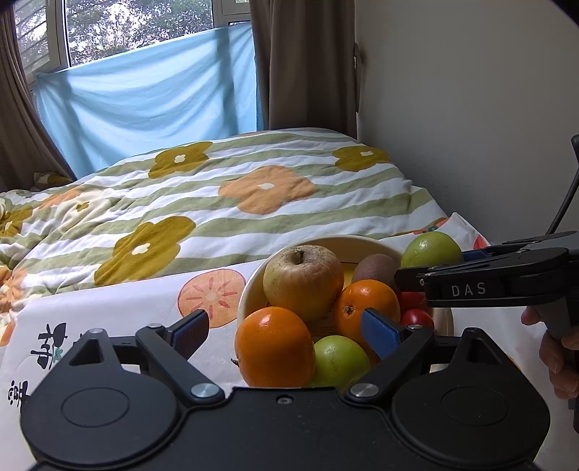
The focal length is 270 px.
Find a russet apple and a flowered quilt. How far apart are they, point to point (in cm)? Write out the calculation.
Russet apple: at (304, 281), depth ≈ 21.8 cm
Flowered quilt: at (232, 203), depth ≈ 74.6 cm
Difference across the image ≈ 22.9 cm
Depth difference = 74.6 − 21.8 = 52.8 cm
Total distance = √(difference across the image² + depth difference²) = √(22.9² + 52.8²) = 57.6 cm
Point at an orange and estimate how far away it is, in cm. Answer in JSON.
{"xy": [275, 346], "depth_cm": 15.1}
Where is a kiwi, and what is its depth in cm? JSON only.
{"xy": [375, 268], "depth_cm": 25.3}
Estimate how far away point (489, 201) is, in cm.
65.6
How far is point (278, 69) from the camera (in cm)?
109.0
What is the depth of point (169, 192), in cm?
82.8
